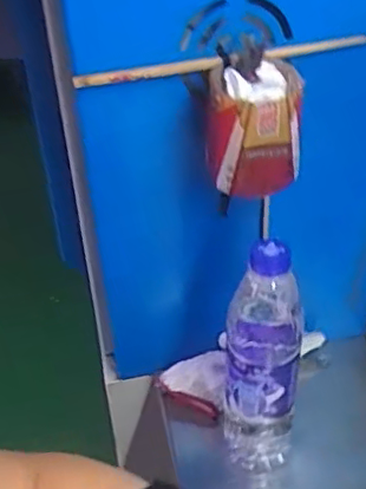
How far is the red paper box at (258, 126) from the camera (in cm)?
50.5
